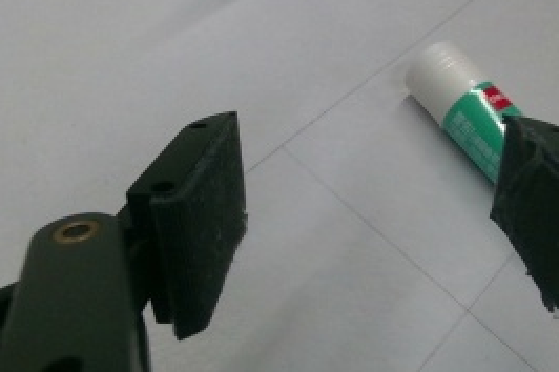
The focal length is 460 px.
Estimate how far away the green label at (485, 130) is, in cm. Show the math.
Physical size ≈ 2.3 cm
Edge pixels: (465, 151), (511, 105)
Size in pixels = √((511 - 465)² + (151 - 105)²) = 65 px
Distance = focal length · physical size / size in pixels = 460 · 2.3 / 65 = 16.3 cm
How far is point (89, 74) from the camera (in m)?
0.19
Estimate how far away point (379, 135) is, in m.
0.19
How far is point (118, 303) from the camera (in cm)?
6.1
